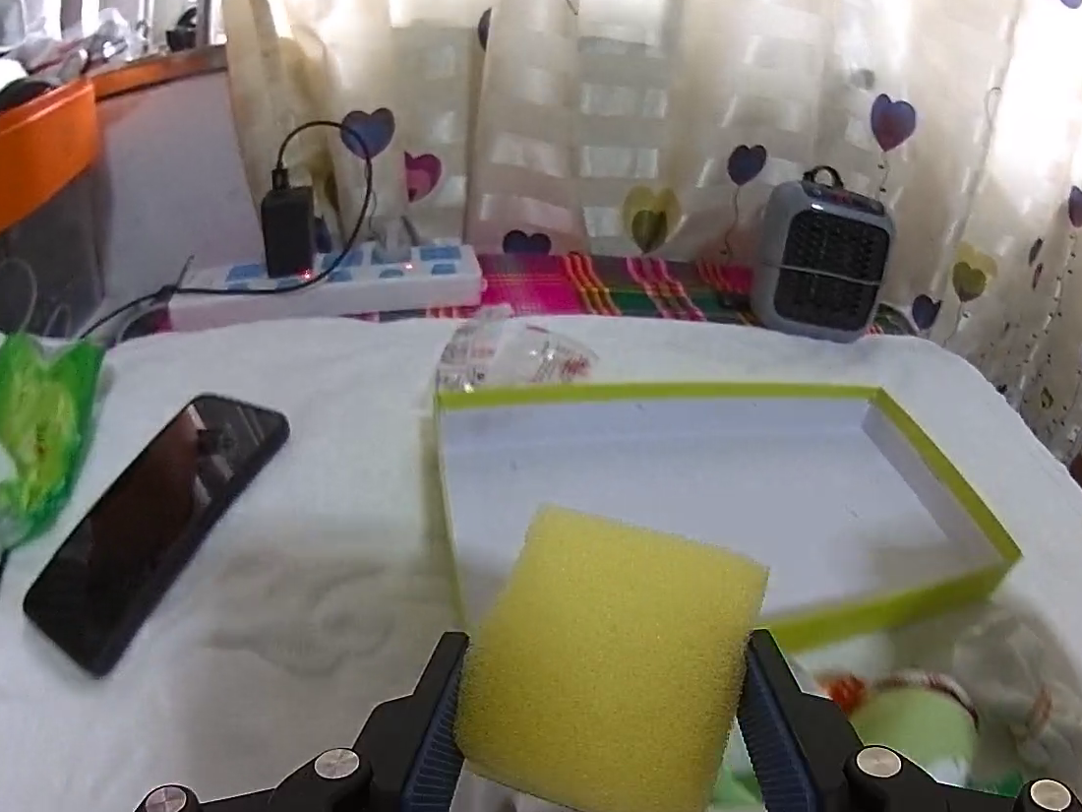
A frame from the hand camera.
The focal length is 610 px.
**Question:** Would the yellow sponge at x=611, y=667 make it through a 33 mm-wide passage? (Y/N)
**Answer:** N

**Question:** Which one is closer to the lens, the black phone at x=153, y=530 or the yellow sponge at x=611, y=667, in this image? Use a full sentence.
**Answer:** In this photo, of the black phone at x=153, y=530 and the yellow sponge at x=611, y=667, the one closer to the camera is the yellow sponge.

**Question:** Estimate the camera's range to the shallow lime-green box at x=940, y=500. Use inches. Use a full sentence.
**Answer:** Relative to the camera, the shallow lime-green box at x=940, y=500 sits at a depth of 12.6 in.

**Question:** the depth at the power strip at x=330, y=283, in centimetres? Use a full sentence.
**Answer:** The distance between the lens and the power strip at x=330, y=283 is 40.7 cm.

